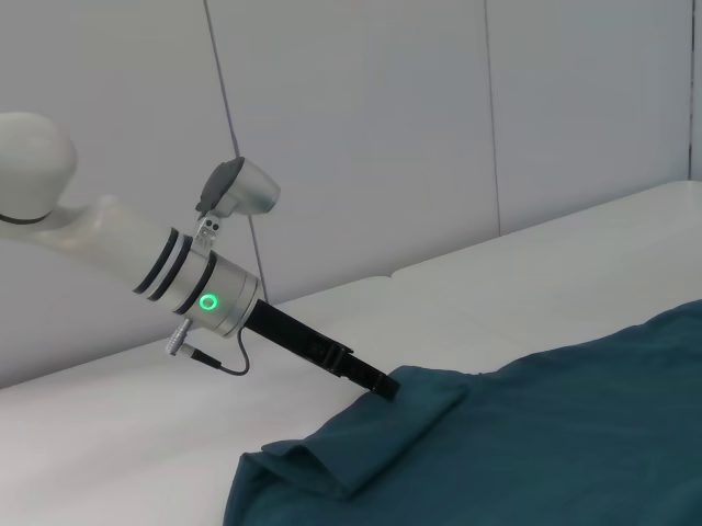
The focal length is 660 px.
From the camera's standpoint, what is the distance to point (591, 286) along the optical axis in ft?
2.64

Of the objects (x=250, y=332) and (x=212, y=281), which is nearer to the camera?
(x=212, y=281)

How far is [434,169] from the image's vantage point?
950 millimetres

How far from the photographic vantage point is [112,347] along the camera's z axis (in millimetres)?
808

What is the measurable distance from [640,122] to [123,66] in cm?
82.4

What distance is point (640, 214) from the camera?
3.474 ft

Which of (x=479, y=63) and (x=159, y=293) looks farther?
(x=479, y=63)

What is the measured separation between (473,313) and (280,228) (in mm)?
273

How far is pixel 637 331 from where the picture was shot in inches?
25.69

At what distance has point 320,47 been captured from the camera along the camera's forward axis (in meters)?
0.82

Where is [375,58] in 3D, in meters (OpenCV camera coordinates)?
(0.023, -0.266, 0.856)

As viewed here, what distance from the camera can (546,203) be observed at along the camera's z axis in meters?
1.07

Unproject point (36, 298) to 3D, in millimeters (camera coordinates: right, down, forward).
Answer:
(-361, 38, 756)

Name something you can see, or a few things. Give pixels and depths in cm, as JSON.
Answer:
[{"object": "pale wall", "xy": [439, 109], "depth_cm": 92.2}]

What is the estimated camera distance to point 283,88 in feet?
2.66

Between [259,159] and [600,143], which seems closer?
[259,159]

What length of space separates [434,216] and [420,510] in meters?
0.58

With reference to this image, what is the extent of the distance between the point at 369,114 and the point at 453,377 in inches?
16.25
